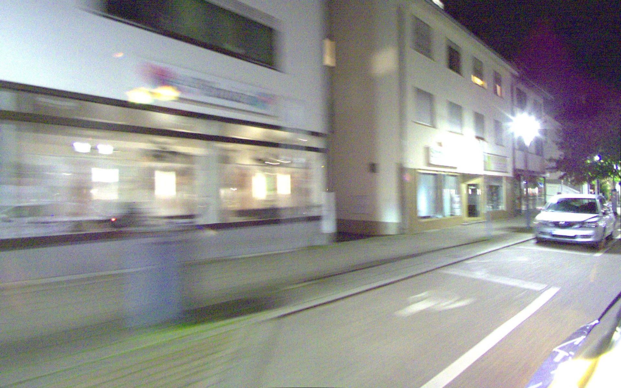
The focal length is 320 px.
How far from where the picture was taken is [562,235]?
9.44m

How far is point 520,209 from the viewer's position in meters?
21.6

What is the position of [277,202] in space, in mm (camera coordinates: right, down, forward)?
(-765, 311, 8475)

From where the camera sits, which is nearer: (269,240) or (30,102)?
(30,102)

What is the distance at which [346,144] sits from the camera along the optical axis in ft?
44.9

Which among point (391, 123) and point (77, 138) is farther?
point (391, 123)

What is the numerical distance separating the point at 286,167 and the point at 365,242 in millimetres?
3185

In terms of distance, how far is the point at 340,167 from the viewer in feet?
46.1

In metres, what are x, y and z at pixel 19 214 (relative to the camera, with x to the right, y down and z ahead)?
(-4.98, 0.41, 5.58)

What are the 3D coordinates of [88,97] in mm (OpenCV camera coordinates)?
(-3771, -1549, 5554)

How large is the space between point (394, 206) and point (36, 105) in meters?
10.4

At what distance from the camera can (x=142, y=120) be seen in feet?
23.5

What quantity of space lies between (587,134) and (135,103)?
27875mm

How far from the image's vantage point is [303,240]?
876 centimetres

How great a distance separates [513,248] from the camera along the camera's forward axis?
28.6ft

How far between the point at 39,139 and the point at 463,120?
16.5 metres

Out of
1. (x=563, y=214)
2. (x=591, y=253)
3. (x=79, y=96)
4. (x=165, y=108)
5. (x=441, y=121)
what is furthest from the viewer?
(x=441, y=121)

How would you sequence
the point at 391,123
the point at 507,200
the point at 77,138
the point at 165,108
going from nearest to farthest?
1. the point at 165,108
2. the point at 77,138
3. the point at 391,123
4. the point at 507,200

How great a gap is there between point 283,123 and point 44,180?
5110mm

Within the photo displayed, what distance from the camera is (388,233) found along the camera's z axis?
12.2m

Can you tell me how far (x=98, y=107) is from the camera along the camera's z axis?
620cm

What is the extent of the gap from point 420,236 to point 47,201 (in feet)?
32.5

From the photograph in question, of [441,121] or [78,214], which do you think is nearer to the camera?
[78,214]
